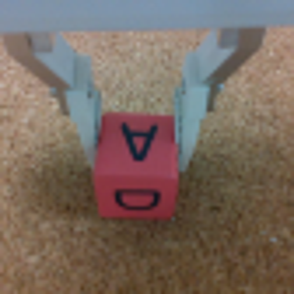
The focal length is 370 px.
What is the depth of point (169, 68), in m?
0.24
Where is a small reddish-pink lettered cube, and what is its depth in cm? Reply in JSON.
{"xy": [134, 176], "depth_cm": 15.6}
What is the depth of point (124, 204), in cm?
17.3
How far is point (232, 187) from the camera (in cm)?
18.6
